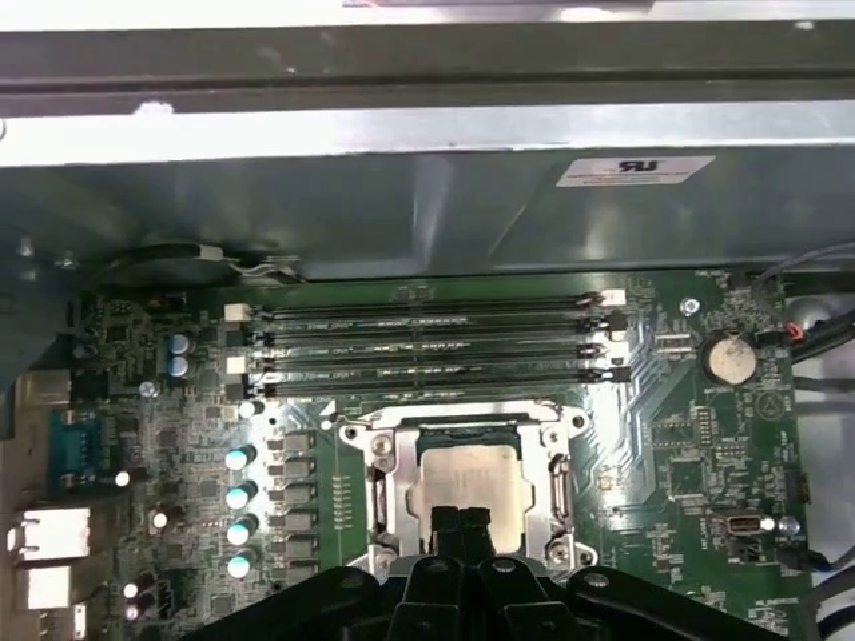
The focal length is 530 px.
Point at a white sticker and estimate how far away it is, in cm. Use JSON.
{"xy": [665, 170], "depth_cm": 11.5}
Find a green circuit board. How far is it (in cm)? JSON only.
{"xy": [684, 448], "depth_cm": 22.2}
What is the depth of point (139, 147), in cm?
7.3
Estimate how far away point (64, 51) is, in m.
0.07
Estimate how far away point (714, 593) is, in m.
0.22
